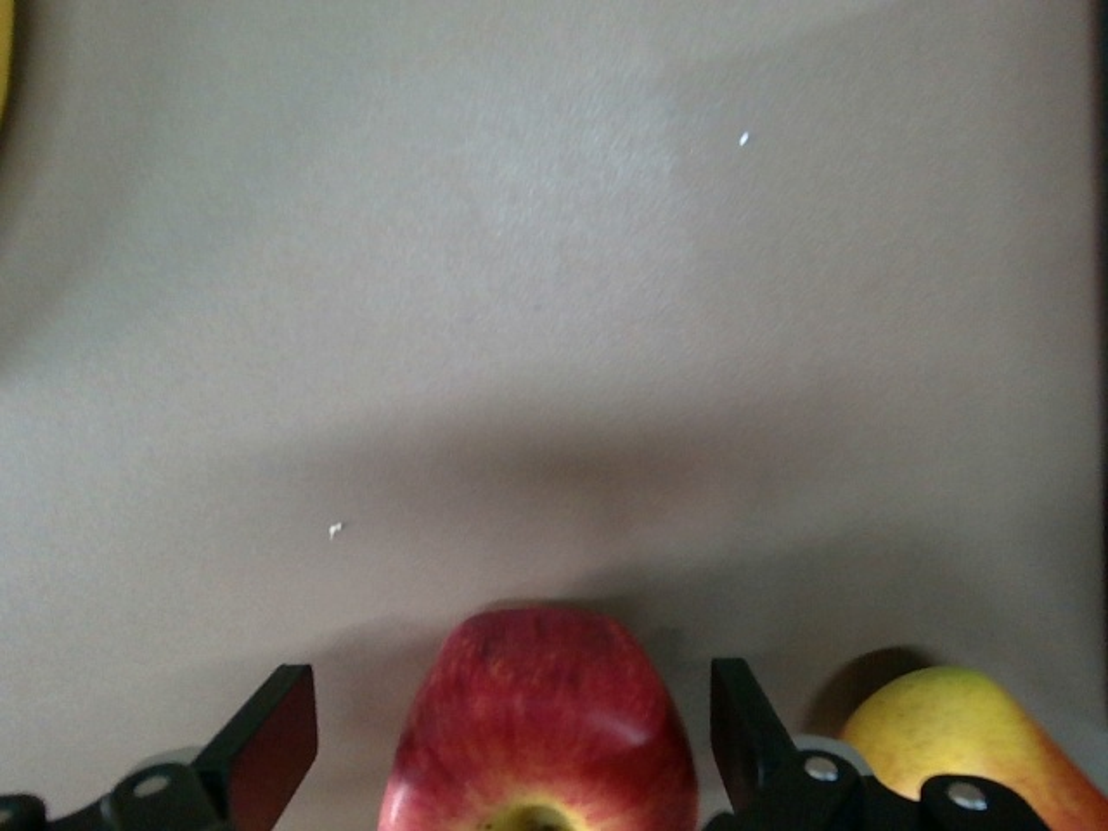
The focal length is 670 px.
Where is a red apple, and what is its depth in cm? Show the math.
Position in the image: (539, 721)
Endpoints: (407, 718), (679, 718)
Span in the image = 679 - 407 = 272 px
Physical span ~ 5.5 cm
Distance from the camera = focal length * physical span / span in the image = 670 * 5.5 / 272 = 13.5 cm
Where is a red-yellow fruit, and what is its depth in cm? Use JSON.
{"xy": [970, 747], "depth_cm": 14.7}
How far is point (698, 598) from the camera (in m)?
0.179
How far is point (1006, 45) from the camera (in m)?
0.161
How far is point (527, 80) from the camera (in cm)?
16.1
